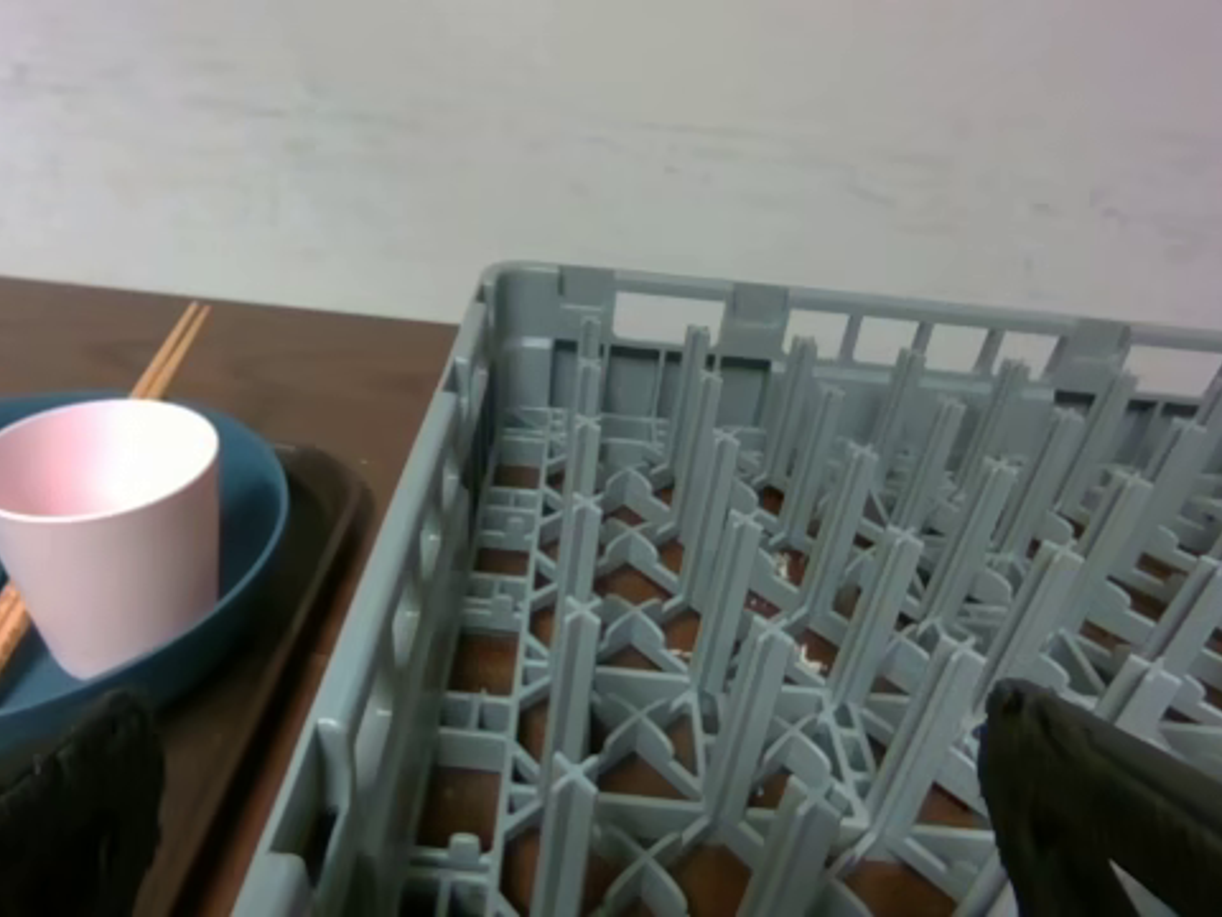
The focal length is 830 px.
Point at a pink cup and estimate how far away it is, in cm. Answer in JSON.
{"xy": [87, 482], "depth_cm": 30.3}
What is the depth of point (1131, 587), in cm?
40.0
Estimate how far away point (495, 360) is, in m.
0.413
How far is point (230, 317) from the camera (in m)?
0.590
